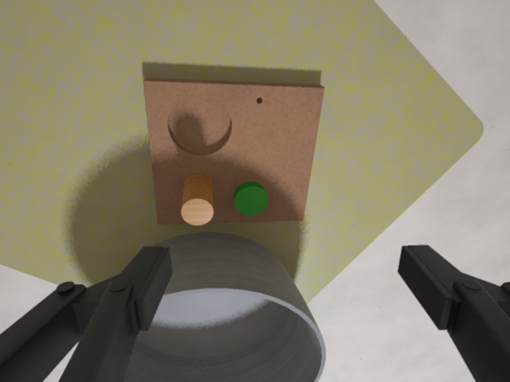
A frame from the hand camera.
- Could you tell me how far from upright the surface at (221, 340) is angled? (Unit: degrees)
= 90
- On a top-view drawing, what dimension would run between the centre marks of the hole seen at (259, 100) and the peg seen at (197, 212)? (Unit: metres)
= 0.077
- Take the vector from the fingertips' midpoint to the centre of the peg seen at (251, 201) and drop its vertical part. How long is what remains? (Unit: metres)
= 0.044
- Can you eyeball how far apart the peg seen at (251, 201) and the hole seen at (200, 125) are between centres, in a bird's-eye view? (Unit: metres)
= 0.067
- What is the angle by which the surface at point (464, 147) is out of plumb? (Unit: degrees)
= 89
